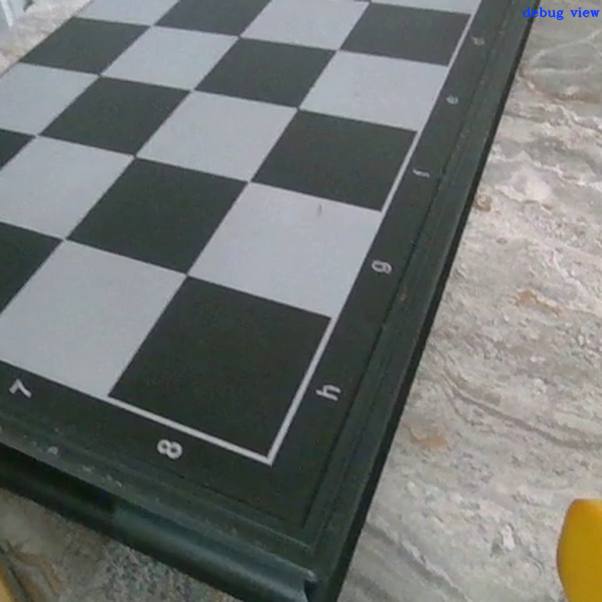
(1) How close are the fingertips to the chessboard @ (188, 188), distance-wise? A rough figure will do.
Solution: 12 cm.
